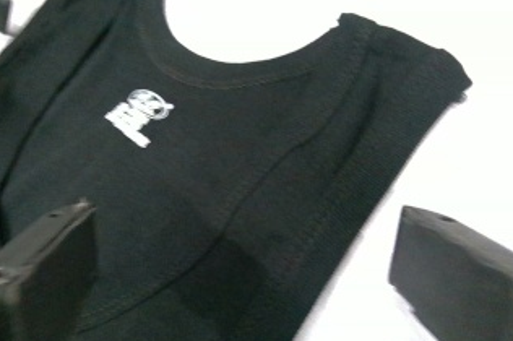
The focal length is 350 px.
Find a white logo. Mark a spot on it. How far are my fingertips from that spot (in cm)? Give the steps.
Where the fingertips would meet: at (235, 213), depth ≈ 11.2 cm
White logo: at (143, 107), depth ≈ 15.5 cm
Forward = object depth - fingertip depth = 15.5 - 11.2 = 4.3 cm
Right of the fingertips ≈ -3.7 cm
Down from the fingertips ≈ -4.4 cm
Straight-line distance = √(forward² + right² + down²) = √(4.3² + (-3.7)² + (-4.4)²) = 7.2 cm
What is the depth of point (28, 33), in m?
0.206
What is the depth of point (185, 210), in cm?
12.9
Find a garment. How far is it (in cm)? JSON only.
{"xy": [232, 161], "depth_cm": 13.0}
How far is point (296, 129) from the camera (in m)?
0.126
